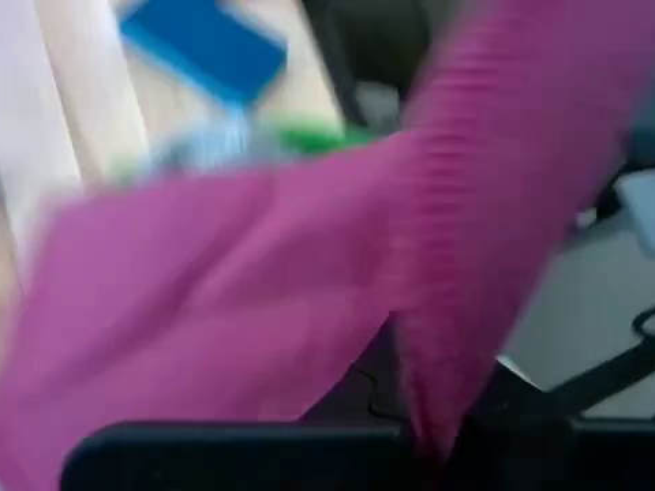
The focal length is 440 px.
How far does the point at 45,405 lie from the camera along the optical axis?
260 mm

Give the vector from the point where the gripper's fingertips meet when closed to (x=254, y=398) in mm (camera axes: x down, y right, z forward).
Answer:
(62, -59, 132)

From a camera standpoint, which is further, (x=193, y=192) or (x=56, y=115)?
(x=56, y=115)

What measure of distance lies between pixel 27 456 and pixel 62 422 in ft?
0.078

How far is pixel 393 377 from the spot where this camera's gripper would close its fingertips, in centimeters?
4.0

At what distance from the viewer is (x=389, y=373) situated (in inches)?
2.80

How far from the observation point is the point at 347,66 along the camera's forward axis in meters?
0.363

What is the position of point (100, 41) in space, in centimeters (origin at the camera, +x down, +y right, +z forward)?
(-14.5, -16.0, 33.0)

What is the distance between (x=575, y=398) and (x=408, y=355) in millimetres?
318

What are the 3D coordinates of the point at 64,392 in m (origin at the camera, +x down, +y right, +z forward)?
(0.082, -0.146, 0.261)

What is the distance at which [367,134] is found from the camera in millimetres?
344

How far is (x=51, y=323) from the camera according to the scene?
0.272 m

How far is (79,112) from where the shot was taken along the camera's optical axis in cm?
31.5

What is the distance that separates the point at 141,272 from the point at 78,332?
0.048 meters

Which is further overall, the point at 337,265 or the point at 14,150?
the point at 14,150

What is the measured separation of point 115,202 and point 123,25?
13.5 cm

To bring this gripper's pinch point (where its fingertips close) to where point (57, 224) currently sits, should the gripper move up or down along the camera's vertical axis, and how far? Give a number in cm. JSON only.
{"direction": "up", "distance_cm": 3.3}

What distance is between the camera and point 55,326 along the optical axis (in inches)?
10.67

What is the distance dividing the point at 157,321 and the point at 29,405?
0.272 feet

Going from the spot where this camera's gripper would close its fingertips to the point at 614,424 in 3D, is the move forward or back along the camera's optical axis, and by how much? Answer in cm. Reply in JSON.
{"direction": "back", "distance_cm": 7.4}

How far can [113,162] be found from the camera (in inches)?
12.21

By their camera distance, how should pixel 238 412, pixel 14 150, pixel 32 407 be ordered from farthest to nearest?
pixel 14 150
pixel 32 407
pixel 238 412

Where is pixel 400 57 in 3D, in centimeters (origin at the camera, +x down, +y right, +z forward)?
(-26.9, 10.6, 62.7)

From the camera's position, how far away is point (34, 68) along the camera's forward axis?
1.041ft

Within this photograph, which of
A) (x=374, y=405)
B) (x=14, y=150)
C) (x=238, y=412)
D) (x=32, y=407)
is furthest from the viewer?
(x=14, y=150)

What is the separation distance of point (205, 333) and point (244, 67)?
19.3 cm

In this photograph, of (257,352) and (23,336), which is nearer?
(257,352)
